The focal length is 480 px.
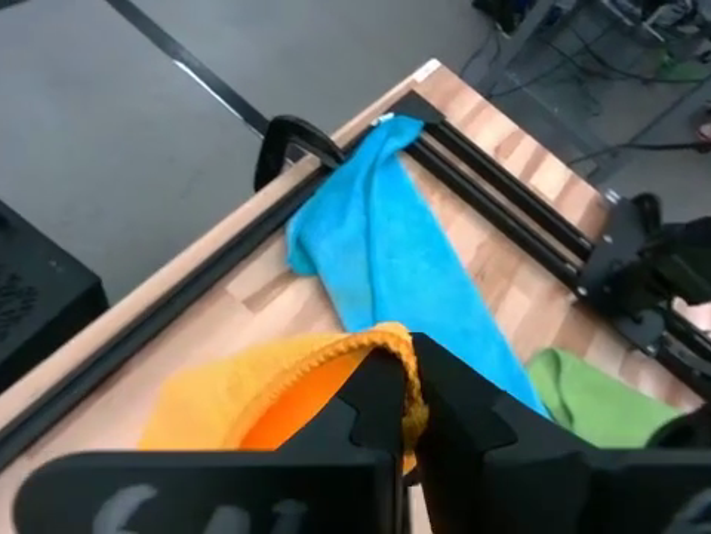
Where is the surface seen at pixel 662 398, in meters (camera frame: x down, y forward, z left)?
(0.157, 0.566, -0.368)

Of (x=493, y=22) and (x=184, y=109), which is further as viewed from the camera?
(x=493, y=22)

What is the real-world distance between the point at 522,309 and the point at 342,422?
0.536 m

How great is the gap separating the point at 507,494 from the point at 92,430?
0.407 metres

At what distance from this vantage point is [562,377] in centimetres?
52.5

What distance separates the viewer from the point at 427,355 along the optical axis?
0.091 metres

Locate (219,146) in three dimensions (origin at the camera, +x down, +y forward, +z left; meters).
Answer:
(-0.395, 1.571, 0.443)

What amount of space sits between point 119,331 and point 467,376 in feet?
1.266

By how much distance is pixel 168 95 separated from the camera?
62.74 inches

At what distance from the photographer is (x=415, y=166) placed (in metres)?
0.613

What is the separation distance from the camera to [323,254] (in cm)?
49.3

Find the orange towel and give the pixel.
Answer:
[301,378]

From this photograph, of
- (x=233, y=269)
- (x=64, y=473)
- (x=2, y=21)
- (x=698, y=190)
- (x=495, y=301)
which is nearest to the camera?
(x=64, y=473)

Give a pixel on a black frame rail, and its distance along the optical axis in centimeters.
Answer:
[234, 249], 46.7 centimeters

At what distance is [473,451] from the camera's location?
0.061 m

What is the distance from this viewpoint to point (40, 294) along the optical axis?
0.652 metres

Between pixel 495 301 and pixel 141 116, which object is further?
pixel 141 116

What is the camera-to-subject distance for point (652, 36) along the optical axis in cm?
244.1

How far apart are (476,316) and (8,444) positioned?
0.434 metres
